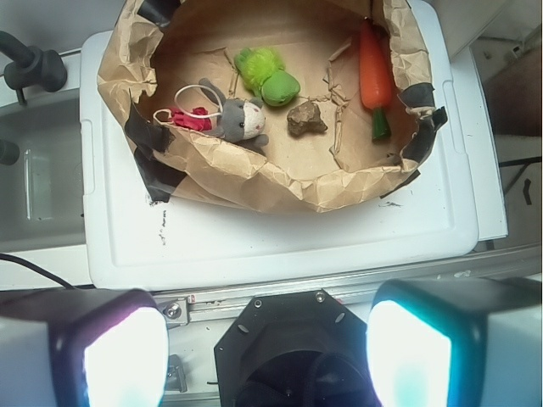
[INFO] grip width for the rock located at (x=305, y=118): 3.4 cm
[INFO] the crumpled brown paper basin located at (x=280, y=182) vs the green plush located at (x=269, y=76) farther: The green plush
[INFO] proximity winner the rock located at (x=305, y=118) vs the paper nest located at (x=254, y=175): The paper nest
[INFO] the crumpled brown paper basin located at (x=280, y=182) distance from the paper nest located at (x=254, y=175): 1.7 cm
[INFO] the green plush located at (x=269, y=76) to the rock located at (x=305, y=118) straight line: 5.8 cm
